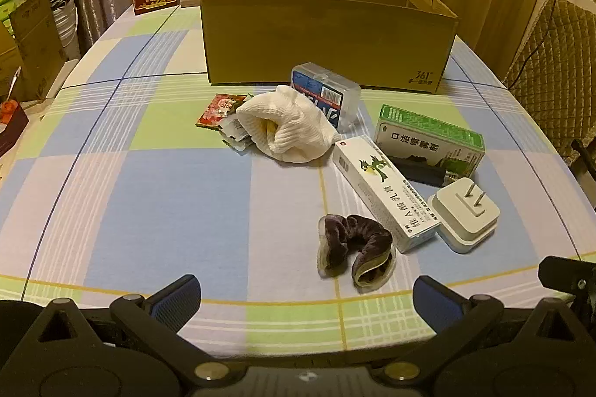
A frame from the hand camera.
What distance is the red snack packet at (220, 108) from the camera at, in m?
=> Approx. 0.374 m.
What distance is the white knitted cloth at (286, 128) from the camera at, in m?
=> Approx. 0.305 m.
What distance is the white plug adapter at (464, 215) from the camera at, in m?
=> Approx. 0.276 m.
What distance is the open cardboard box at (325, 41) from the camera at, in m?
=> Approx. 0.384 m.
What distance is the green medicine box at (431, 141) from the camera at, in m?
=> Approx. 0.309 m.
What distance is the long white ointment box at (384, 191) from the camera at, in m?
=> Approx. 0.290 m.
